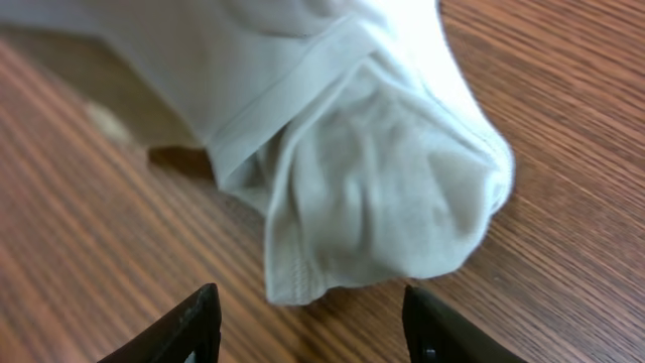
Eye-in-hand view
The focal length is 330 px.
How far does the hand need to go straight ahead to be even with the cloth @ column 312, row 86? 5.7 centimetres along the approach axis.
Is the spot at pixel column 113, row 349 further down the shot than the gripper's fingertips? Yes.
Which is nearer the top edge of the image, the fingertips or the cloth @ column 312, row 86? The cloth @ column 312, row 86 is closer to the top edge than the fingertips.
